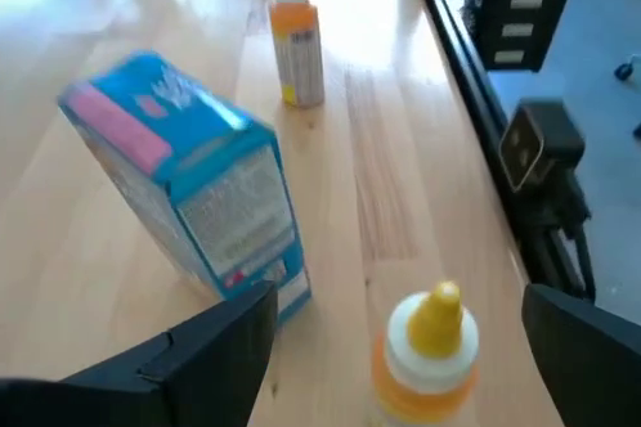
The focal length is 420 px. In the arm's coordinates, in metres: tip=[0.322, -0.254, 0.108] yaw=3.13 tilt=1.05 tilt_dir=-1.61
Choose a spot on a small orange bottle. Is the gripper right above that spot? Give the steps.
Small orange bottle: at (424, 371)
Going straight down, the gripper lands at: (392, 330)
Gap right in the image ≈ 0.008 m
Gap up in the image ≈ -0.012 m
Image right, in the arm's axes = (cos(yaw), sin(yaw)) = (cos(3.13), sin(3.13)) = (-1.000, 0.012)
Image up, in the arm's axes = (-sin(yaw), cos(yaw)) = (-0.012, -1.000)
Move = gap right · image right + gap up · image up = 0.008 · (-1.000, 0.012) + (-0.012) · (-0.012, -1.000) = (-0.008, 0.012) m
Goal = tip + move = (0.322, -0.254) + (-0.008, 0.012) = (0.314, -0.242) m
Distance to move = √((-0.008)² + 0.012²) = 0.014 m
Lined up (within 0.02 m)? 0.014 < 0.02, so yes
